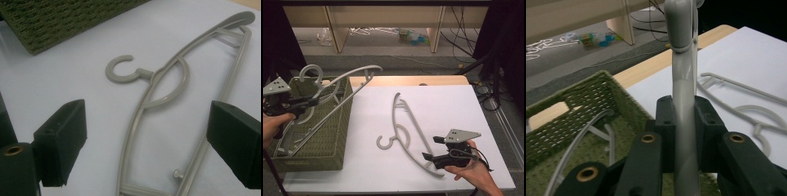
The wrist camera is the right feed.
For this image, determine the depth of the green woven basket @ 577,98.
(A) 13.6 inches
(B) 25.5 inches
A
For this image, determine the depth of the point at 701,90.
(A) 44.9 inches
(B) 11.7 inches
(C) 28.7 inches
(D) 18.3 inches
D
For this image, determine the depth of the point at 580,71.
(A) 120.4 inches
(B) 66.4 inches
B
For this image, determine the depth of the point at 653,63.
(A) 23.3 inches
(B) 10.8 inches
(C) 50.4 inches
A
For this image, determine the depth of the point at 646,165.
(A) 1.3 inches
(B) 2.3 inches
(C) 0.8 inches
B
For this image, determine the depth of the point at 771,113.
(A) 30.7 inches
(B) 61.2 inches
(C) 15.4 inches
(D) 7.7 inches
C
